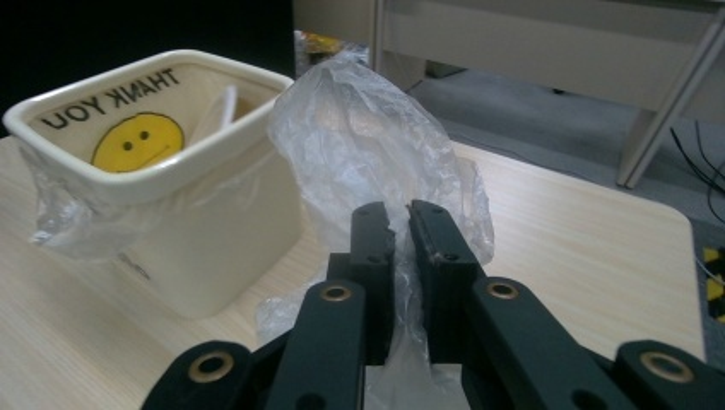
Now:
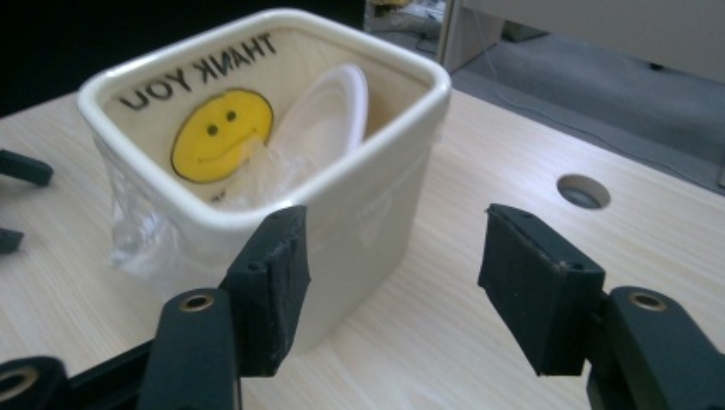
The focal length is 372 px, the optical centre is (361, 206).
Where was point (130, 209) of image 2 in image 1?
[52, 201]
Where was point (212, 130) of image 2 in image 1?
[128, 146]
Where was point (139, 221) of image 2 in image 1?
[59, 209]
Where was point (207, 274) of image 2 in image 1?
[113, 232]
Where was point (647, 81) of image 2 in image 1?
[552, 104]
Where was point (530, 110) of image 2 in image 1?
[456, 135]
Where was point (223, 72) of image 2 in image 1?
[132, 99]
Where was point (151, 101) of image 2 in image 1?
[70, 122]
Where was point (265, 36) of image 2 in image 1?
[168, 71]
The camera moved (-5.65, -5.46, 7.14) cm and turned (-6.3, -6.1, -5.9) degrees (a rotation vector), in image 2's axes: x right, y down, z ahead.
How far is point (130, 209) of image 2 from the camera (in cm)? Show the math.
Match in image 1: (52, 201)
Lens distortion: small
With the camera's turn undone = (52, 201) rotated by (6.3, 6.1, 5.9) degrees = (115, 134)
Disparity in y = 134 - 209 = -75 px
Pixels from centre = 134 - 206 = -72 px
Depth = (focal length × move down - pixels from centre × move ahead) / disparity = (372 × (-5.46) - (-72) × 7.14) / (-75) = (-2031.12 - (-514.08)) / (-75) = -1517.04 / (-75) = 20.2 cm
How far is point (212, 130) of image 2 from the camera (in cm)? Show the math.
Match in image 1: (128, 146)
Lens distortion: small
With the camera's turn undone = (128, 146) rotated by (6.3, 6.1, 5.9) degrees = (184, 87)
Disparity in y = 87 - 130 = -43 px
Pixels from centre = 87 - 206 = -119 px
Depth = (focal length × move down - pixels from centre × move ahead) / disparity = (372 × (-5.46) - (-119) × 7.14) / (-43) = (-2031.12 - (-849.66)) / (-43) = -1181.46 / (-43) = 27.5 cm
